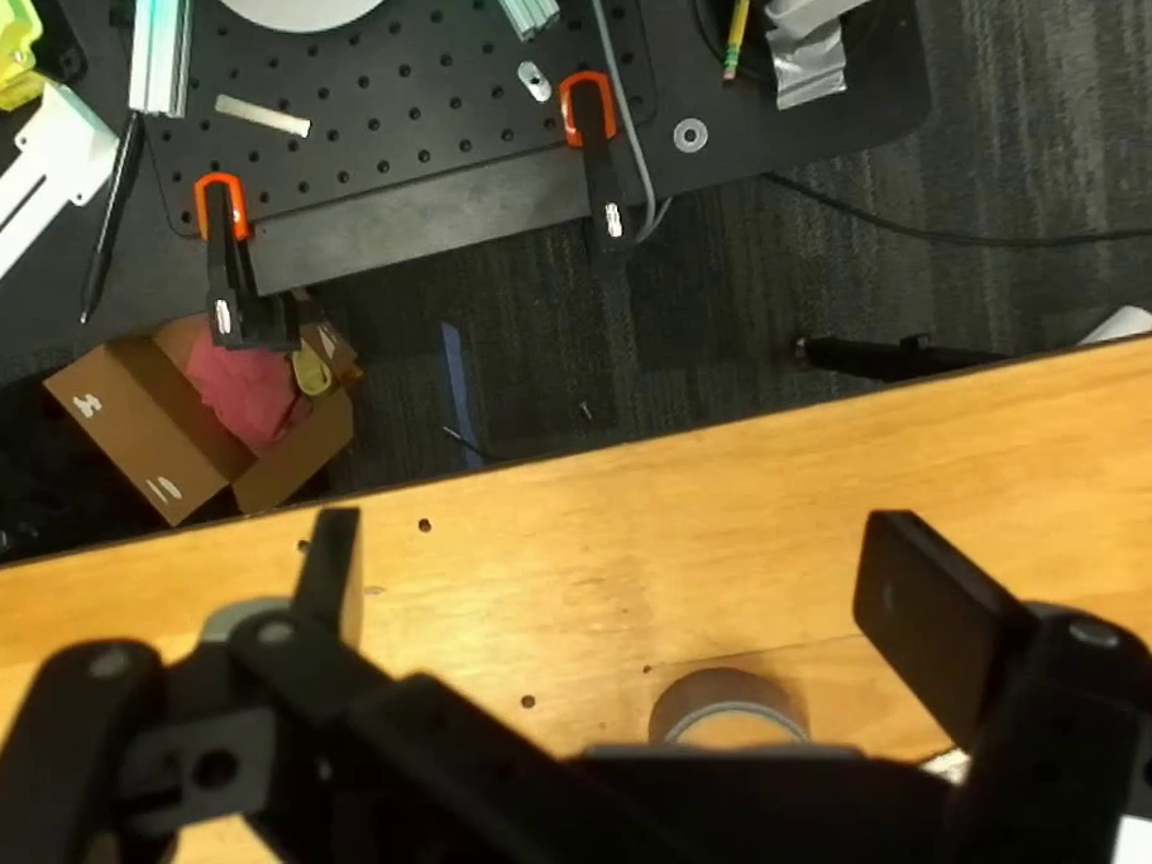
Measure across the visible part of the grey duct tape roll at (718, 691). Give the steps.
True span ≈ 8.1 cm
Opposite edges: (654, 706), (795, 704)
Apparent span = √((795 - 654)² + (706 - 704)²) = 141 px
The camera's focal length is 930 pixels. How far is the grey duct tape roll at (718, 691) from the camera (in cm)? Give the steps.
Distance = focal length · true span / apparent span = 930 · 8.1 / 141 = 53.4 cm
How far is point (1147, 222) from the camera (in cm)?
138.2
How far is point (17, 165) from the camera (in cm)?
59.3
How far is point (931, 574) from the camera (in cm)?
13.7
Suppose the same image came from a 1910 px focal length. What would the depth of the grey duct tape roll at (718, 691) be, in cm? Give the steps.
Distance = focal length · true span / apparent span = 1910 · 8.1 / 141 = 109.7 cm
